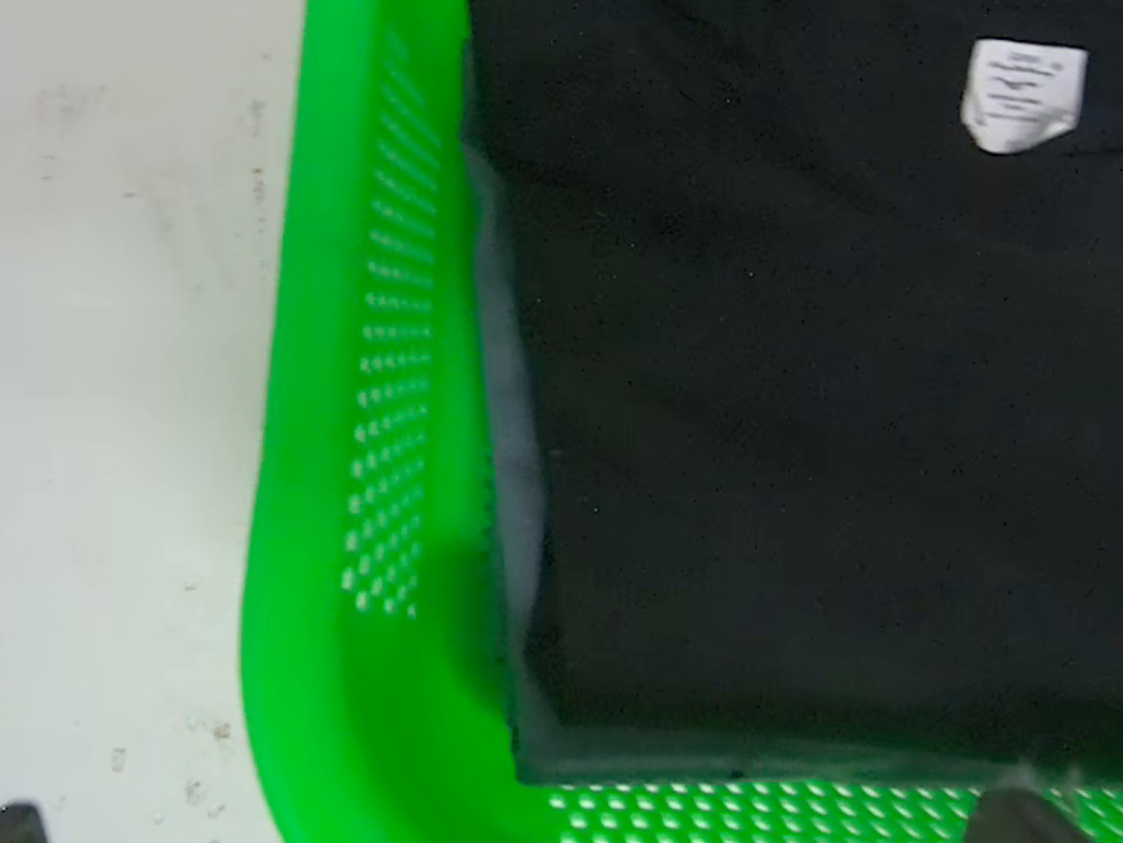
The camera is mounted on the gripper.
- the sticker at pixel x=1020, y=104 grasp width: 3.3 centimetres
